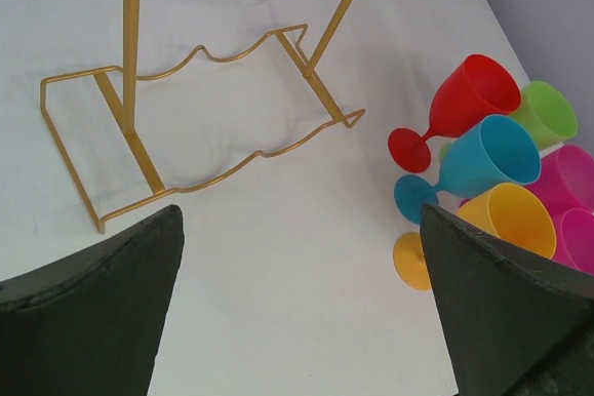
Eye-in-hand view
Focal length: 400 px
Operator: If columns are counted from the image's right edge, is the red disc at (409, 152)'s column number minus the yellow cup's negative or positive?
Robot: positive
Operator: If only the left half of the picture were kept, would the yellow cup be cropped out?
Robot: yes
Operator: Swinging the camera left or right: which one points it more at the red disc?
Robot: right
